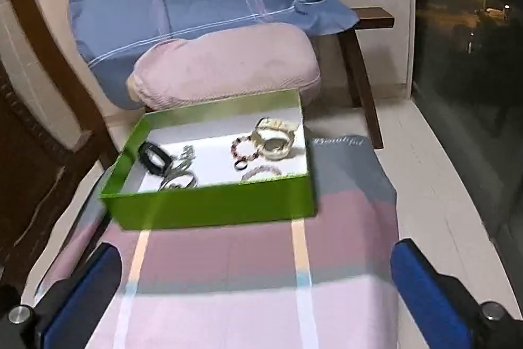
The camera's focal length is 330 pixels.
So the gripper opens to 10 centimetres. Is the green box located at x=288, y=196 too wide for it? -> Yes
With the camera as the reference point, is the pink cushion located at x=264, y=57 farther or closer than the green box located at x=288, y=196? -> farther
